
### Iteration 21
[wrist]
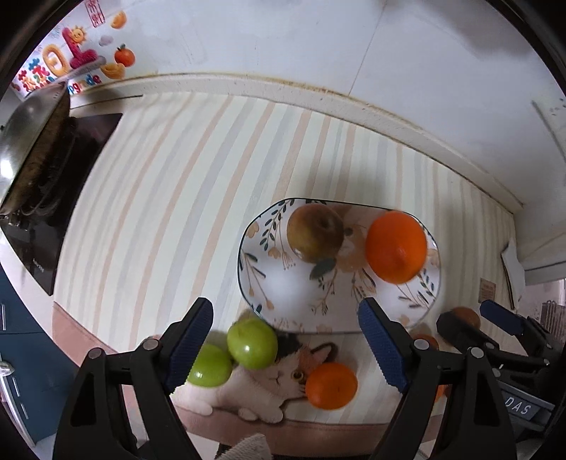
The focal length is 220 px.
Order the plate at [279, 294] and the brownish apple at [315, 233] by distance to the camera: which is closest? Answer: The brownish apple.

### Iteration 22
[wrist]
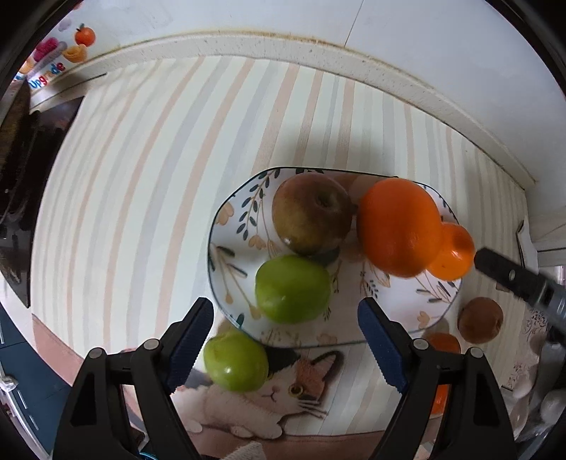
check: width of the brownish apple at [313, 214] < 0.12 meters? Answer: Yes.
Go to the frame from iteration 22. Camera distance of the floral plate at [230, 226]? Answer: 0.185 meters.
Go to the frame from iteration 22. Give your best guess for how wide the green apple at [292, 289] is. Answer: 0.056 meters.
